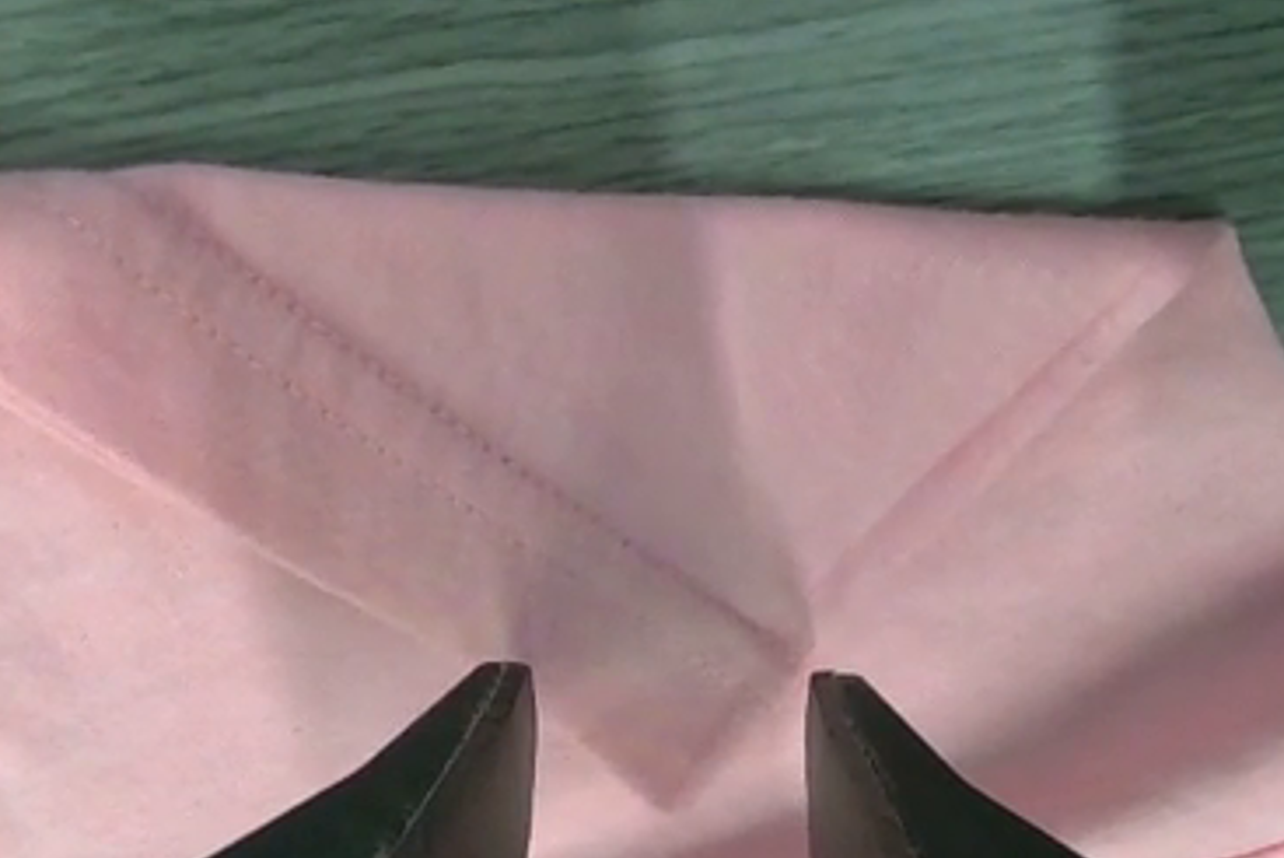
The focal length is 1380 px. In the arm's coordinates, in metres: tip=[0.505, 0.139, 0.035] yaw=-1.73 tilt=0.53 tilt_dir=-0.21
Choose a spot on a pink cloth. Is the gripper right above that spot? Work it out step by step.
Pink cloth: pixel (33, 520)
Spot straight below the gripper: (660, 647)
Gap right in the picture ≈ -0.070 m
Gap up in the picture ≈ 0.017 m
Picture right, in the arm's axes = (cos(yaw), sin(yaw)) = (cos(-1.73), sin(-1.73)) = (-0.159, -0.987)
Picture up, in the arm's axes = (-sin(yaw), cos(yaw)) = (0.987, -0.159)
Move = gap right × picture right + gap up × picture up = -0.070 × (-0.159, -0.987) + 0.017 × (0.987, -0.159) = (0.028, 0.066) m
Goal = tip + move = (0.505, 0.139) + (0.028, 0.066) = (0.533, 0.205) m
Length of the move = √(0.028² + 0.066²) = 0.072 m
Lined up (within 0.02 m)? 0.072 ≥ 0.02, so no
